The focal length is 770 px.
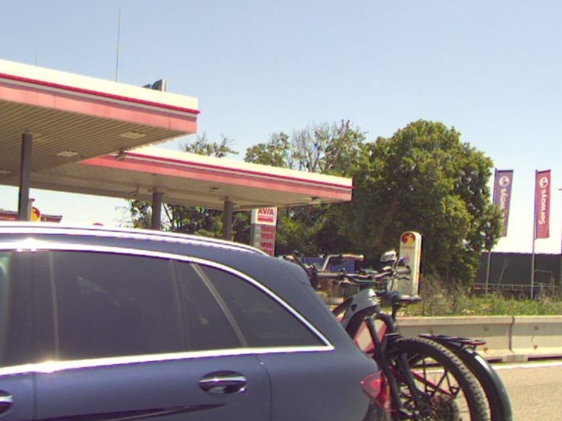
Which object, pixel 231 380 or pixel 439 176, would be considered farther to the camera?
pixel 439 176

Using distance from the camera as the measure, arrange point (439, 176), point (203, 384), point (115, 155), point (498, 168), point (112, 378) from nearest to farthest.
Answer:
point (112, 378) < point (203, 384) < point (115, 155) < point (439, 176) < point (498, 168)

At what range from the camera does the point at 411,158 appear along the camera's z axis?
48991 mm

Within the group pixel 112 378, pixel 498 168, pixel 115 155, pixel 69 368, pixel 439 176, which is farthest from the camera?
pixel 498 168

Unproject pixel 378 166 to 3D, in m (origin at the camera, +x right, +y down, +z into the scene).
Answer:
(5.66, -2.50, 49.92)

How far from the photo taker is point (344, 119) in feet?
231

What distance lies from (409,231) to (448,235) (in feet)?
18.9

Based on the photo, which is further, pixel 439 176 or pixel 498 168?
pixel 498 168

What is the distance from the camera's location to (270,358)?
3134 mm

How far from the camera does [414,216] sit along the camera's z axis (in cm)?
5062

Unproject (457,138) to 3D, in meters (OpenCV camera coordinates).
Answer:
(10.34, -4.13, 51.31)

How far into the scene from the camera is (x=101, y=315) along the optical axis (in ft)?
9.95

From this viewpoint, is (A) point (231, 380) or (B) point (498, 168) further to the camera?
(B) point (498, 168)

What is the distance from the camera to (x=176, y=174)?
2666cm

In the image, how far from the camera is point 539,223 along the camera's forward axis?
172ft

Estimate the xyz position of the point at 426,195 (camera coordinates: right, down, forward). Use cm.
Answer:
(805, -77, 4760)

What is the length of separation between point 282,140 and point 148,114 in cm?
5164

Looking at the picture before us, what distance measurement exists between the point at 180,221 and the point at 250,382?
61.4m

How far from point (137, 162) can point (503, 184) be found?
3275 centimetres

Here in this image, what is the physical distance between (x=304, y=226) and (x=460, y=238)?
62.3 feet

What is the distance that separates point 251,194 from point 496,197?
24314 millimetres

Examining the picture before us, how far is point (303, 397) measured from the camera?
330cm

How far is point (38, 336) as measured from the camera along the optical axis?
11.6ft
